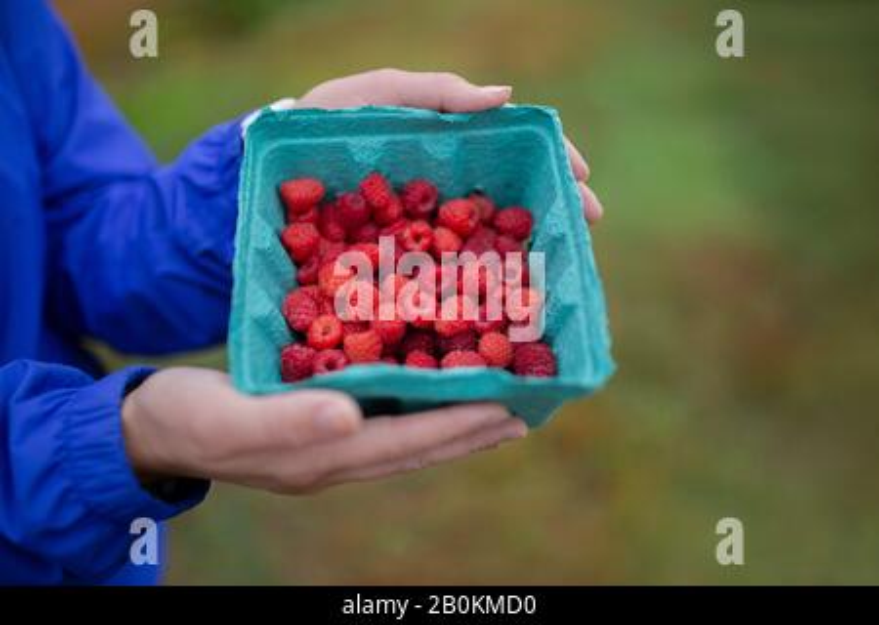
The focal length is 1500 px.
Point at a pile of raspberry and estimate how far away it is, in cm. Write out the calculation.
Position in the image: (411, 235)
Edges: (284, 247), (551, 350)
Apparent size = √((551 − 284)² + (350 − 247)²) = 286 px
True size ≈ 9.9 cm
Depth = focal length × true size / apparent size = 1500 × 9.9 / 286 = 51.9 cm
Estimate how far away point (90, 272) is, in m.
0.561
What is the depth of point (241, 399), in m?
0.442
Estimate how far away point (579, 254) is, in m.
0.483
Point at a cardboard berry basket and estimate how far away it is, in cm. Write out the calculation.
Position in the image: (456, 168)
Edges: (241, 204), (600, 286)
Apparent size = √((600 − 241)² + (286 − 204)²) = 368 px
True size ≈ 12.6 cm
Depth = focal length × true size / apparent size = 1500 × 12.6 / 368 = 51.4 cm
